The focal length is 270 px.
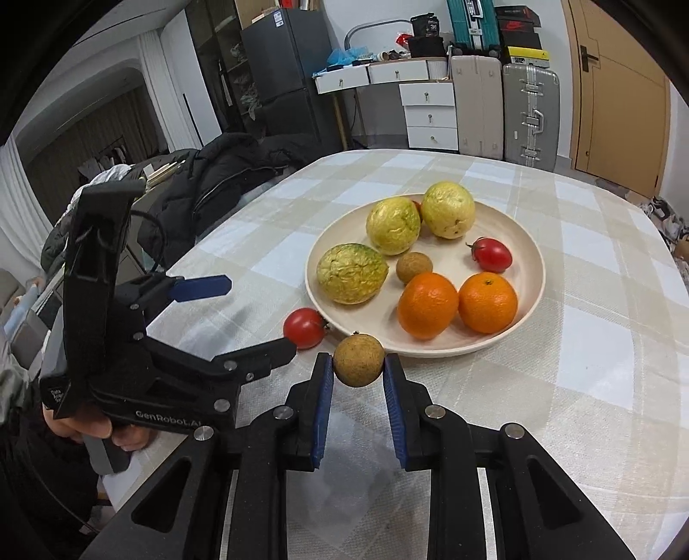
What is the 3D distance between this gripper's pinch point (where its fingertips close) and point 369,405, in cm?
4.9

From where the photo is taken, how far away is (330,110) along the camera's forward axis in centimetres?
217.5

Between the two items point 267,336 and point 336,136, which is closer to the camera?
point 267,336

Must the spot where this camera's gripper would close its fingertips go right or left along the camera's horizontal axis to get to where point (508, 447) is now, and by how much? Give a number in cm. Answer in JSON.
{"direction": "right", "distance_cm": 4.3}

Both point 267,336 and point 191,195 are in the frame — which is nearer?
point 267,336

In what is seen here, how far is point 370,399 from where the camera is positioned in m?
0.17

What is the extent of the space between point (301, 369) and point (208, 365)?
0.09 meters

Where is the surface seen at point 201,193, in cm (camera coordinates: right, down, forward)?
(-44.9, -30.3, 62.5)

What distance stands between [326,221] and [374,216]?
0.12 m

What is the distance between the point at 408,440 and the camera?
6.8cm

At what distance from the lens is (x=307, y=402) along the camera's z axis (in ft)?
0.28

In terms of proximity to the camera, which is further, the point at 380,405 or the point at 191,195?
the point at 191,195

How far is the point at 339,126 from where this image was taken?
7.810 ft

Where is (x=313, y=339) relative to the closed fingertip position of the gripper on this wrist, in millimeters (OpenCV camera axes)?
(-33, -6, 64)

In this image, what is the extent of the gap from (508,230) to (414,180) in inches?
7.94

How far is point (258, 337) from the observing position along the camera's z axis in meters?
0.22

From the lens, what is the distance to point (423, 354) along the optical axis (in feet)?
0.50

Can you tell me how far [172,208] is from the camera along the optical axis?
0.61m

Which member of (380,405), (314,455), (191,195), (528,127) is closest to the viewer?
(314,455)

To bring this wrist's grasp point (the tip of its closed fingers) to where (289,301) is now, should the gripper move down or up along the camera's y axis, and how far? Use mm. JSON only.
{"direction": "up", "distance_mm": 34}

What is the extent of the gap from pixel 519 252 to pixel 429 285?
0.406 ft

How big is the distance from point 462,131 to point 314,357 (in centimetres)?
254.3

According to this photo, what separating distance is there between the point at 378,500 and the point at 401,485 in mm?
16

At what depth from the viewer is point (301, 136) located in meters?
0.96

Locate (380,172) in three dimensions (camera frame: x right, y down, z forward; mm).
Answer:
(41, -221, 429)

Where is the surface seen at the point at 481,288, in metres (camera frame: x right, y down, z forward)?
(0.084, -0.007, 0.164)

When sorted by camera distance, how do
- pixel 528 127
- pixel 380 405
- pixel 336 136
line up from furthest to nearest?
1. pixel 336 136
2. pixel 528 127
3. pixel 380 405
